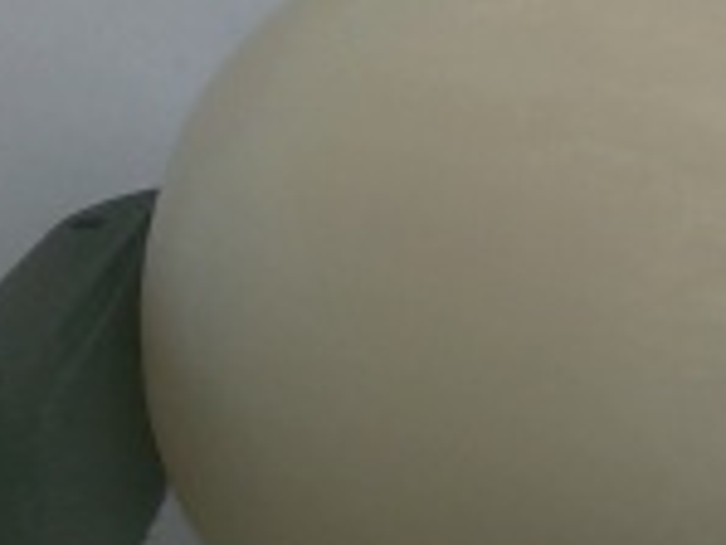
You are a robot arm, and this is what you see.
Between the ball at 572,323 and the surface at 236,518, the distance is 2.8 cm.
Between the surface at 406,435 and the surface at 523,274, the distance is 1.3 cm.
Between the surface at 21,270 and the surface at 236,216, the distance is 2.1 cm.
Between the surface at 713,406 and the surface at 436,420, the distance is 1.8 cm.
Measured from the camera, the ball at 572,323 is 6.8 cm away.
Measured from the camera, the surface at 713,406 is 6.7 cm away.
